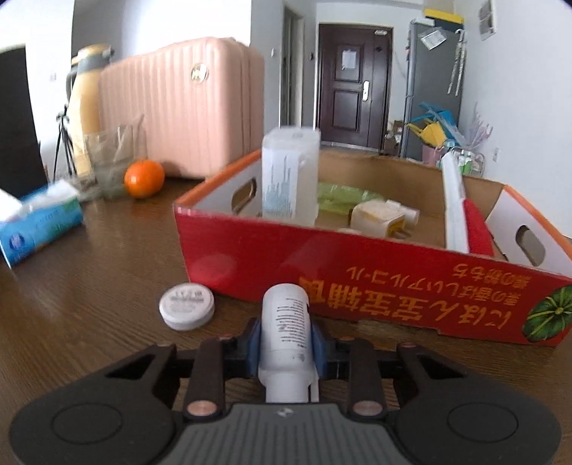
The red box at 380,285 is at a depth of 0.163 m.
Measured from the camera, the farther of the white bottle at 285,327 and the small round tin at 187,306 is the small round tin.
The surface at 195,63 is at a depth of 0.340 m.
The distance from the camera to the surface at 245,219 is 0.167 m.
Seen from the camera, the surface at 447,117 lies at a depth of 1.975 m.
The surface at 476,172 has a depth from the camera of 1.541 m.
